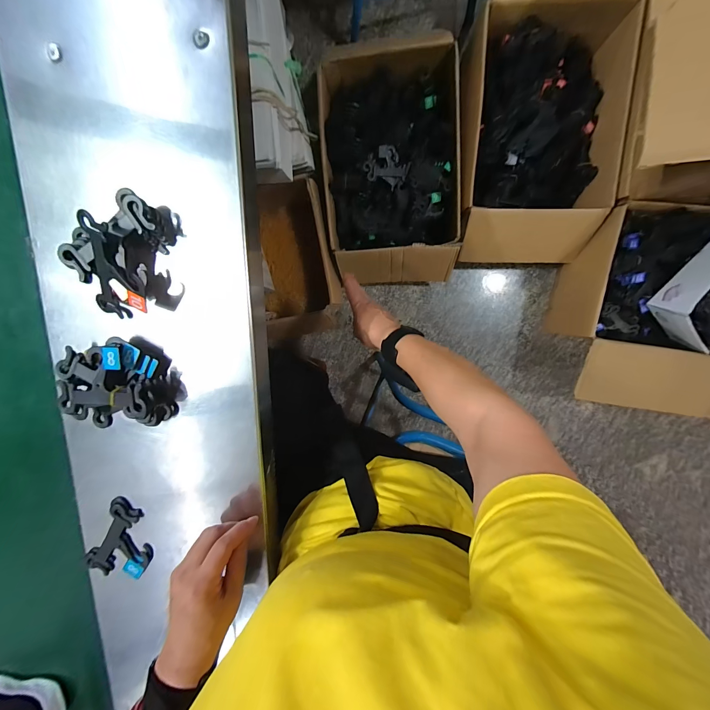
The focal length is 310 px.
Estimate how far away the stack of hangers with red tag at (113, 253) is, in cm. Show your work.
Edges: (122, 188), (122, 318)
Actual span ≈ 13.0 cm
Span in the image = 318 - 188 = 130 px
Depth = focal length × actual span / span in the image = 310 × 13.0 / 130 = 31.0 cm
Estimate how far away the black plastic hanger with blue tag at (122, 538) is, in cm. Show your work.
Edges: (138, 508), (107, 575)
Actual span ≈ 9.3 cm
Span in the image = √((138 - 107)² + (575 - 508)²) = 74 px
Depth = focal length × actual span / span in the image = 310 × 9.3 / 74 = 39.0 cm
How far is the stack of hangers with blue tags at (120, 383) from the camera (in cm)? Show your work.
Edges: (56, 384), (184, 384)
Actual span ≈ 13.9 cm
Span in the image = 184 - 56 = 128 px
Depth = focal length × actual span / span in the image = 310 × 13.9 / 128 = 33.7 cm
